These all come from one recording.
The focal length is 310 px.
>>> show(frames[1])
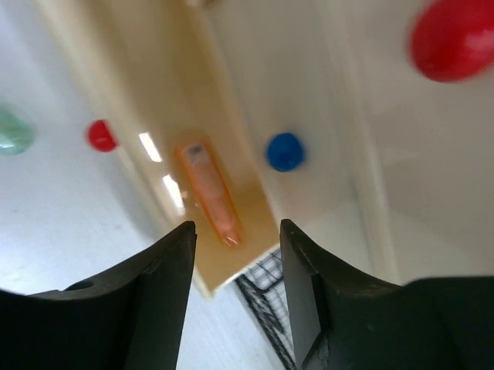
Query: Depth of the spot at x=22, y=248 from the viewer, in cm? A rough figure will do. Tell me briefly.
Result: Depth: 20 centimetres.
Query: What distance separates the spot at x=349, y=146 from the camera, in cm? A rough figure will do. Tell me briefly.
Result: The depth is 11 centimetres.
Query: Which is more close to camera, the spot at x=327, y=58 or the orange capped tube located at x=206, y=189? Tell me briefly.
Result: The nearer one is the spot at x=327, y=58.
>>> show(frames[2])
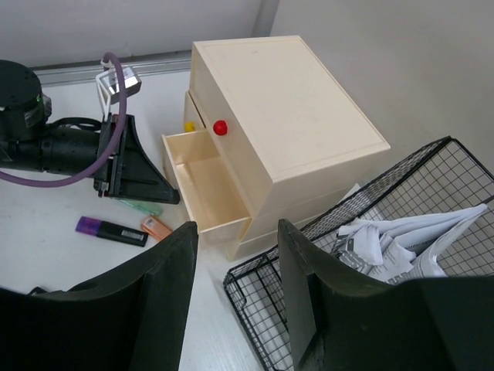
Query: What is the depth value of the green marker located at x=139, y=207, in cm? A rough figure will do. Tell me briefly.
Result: Depth: 50 centimetres.
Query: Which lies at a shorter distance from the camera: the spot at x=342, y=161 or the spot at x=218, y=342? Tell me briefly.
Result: Should be the spot at x=342, y=161.
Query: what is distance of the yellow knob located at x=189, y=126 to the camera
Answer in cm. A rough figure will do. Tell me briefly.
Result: Maybe 46 centimetres.
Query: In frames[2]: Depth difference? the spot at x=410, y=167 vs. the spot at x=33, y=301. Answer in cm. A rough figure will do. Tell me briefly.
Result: Approximately 41 centimetres.
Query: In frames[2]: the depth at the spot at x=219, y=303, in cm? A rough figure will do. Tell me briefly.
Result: 46 centimetres from the camera.
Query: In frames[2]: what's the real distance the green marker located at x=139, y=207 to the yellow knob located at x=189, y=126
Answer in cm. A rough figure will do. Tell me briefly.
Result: Just about 16 centimetres.
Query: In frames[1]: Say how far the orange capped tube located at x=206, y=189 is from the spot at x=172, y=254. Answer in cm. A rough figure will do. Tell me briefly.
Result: Approximately 14 centimetres.
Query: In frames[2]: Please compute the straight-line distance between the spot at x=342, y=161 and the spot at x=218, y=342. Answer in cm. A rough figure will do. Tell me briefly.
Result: Best guess: 30 centimetres.
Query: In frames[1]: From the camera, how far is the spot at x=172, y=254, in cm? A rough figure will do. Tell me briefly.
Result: Depth: 10 centimetres.
